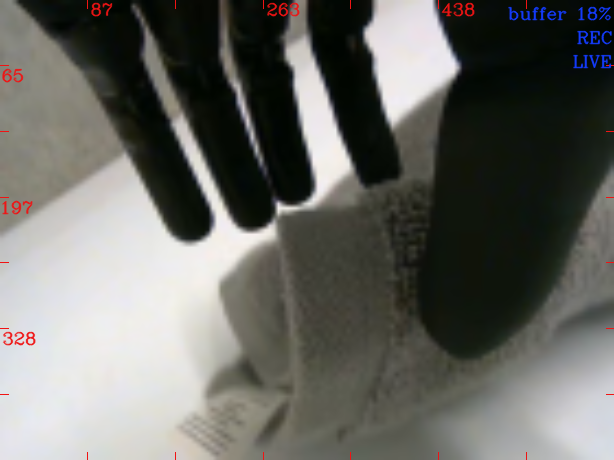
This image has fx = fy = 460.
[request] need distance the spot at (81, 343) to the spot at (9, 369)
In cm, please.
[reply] 7
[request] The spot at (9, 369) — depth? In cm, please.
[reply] 34
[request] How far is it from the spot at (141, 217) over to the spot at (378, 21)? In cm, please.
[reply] 40
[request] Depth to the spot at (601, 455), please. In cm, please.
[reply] 14
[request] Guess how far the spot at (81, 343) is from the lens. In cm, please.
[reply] 32
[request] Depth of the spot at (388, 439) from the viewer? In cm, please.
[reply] 17
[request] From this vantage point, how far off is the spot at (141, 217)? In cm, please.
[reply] 45
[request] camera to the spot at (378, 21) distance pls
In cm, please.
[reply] 62
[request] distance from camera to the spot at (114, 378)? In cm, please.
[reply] 28
